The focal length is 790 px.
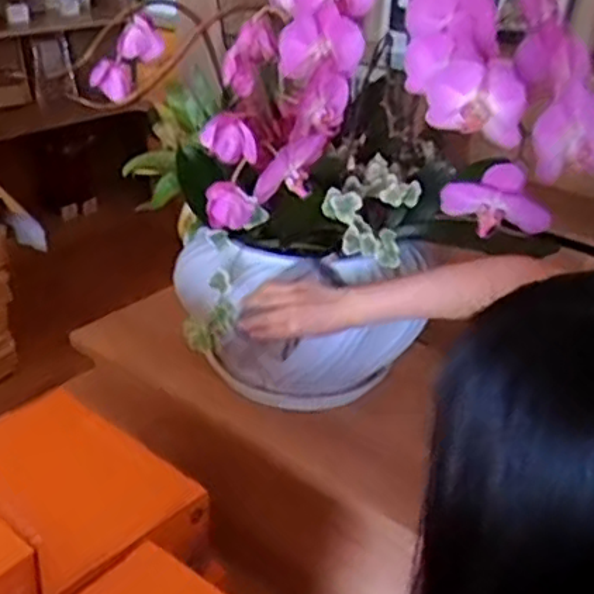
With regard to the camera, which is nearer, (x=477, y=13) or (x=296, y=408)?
(x=477, y=13)

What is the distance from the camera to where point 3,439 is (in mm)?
1116

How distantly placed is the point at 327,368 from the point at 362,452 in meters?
0.123

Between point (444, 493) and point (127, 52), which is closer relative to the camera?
point (444, 493)

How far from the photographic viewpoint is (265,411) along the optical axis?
45.21 inches

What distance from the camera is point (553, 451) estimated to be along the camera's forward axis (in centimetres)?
39.8

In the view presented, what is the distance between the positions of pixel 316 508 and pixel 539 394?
0.700 m

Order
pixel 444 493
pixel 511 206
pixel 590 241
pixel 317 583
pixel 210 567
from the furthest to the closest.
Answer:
pixel 590 241, pixel 317 583, pixel 210 567, pixel 511 206, pixel 444 493

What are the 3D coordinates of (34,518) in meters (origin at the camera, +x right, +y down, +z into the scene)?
(-0.356, 0.301, 1.081)

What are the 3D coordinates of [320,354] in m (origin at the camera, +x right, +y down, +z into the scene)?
(0.032, 0.078, 1.094)

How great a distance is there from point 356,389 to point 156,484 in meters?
0.311

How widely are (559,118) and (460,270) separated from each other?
0.444 m

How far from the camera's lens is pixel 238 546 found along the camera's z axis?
1.229 metres

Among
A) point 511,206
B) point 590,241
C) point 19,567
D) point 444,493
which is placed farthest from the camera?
point 590,241

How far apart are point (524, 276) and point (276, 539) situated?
0.523 metres

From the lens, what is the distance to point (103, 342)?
1235 mm

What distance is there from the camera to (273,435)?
1115 millimetres

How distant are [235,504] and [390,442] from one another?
26.1 centimetres

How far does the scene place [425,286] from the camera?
43.16 inches

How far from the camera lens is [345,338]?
1.060 m

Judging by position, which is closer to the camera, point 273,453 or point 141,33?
point 141,33

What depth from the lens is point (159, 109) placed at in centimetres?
107.9

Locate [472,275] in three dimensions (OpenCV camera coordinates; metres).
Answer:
(0.232, -0.029, 1.056)
